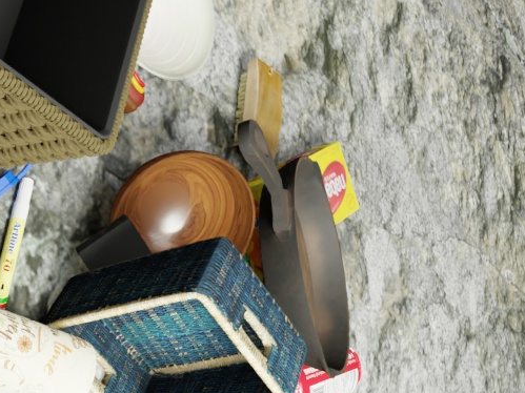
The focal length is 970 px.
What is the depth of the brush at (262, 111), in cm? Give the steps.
Edge pixels: (253, 57), (274, 157)
True size parallel to the image plane ≈ 11.9 cm
Size in pixels = √((274 − 253)² + (157 − 57)²) = 102 px
Depth = focal length × true size / size in pixels = 970 × 11.9 / 102 = 113.2 cm
